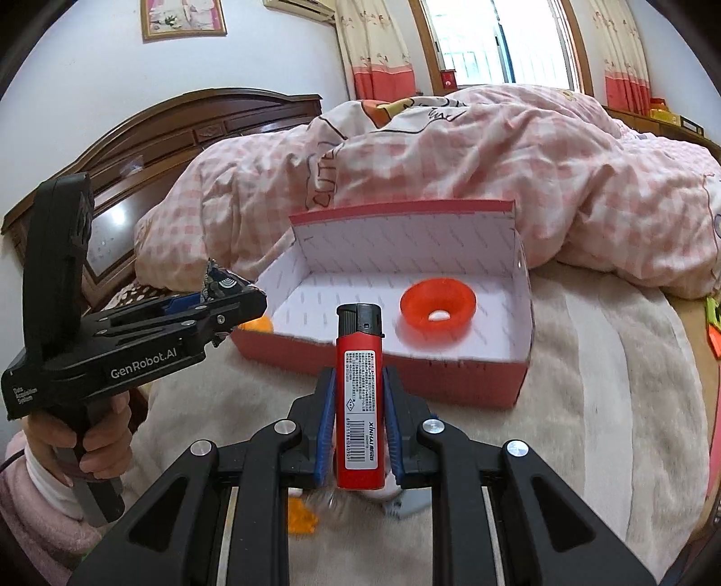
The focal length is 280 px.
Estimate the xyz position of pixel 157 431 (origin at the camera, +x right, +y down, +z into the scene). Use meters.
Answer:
(-0.220, 0.139, 0.216)

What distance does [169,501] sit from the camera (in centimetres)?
4.3

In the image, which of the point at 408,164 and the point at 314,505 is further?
the point at 408,164

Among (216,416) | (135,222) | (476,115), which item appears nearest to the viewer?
(216,416)

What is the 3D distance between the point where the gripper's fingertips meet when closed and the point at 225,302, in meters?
0.096

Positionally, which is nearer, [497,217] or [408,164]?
[497,217]

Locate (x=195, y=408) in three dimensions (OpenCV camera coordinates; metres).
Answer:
(-0.171, 0.110, 0.236)

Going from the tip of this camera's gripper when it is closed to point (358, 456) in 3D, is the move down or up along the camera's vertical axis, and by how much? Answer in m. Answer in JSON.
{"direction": "down", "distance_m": 0.021}

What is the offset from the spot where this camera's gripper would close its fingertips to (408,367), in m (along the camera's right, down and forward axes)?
(0.031, 0.006, 0.048)

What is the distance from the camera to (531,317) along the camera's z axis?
0.162 meters

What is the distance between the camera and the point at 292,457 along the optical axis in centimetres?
6.7

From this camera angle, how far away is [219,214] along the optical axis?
39.5cm

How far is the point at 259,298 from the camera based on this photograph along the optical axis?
17.2 centimetres

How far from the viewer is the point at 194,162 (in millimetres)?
428

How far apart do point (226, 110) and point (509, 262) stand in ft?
4.974

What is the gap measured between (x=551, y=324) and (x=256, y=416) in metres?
0.279

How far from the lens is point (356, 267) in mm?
359

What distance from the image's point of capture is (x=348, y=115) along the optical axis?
1.100ft

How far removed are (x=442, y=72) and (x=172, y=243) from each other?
274.7 centimetres

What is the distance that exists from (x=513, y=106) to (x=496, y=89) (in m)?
0.287

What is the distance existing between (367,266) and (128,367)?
0.976 ft

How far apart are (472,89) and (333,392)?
624 millimetres

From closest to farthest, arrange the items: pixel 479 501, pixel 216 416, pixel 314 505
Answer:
pixel 479 501 → pixel 314 505 → pixel 216 416

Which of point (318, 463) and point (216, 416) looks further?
point (216, 416)

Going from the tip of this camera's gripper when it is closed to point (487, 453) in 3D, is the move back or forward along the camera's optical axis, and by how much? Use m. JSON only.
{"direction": "back", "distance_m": 0.062}

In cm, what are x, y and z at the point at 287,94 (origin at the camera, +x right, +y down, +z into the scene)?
(-49.5, -141.2, 144.0)

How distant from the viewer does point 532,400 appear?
0.548ft
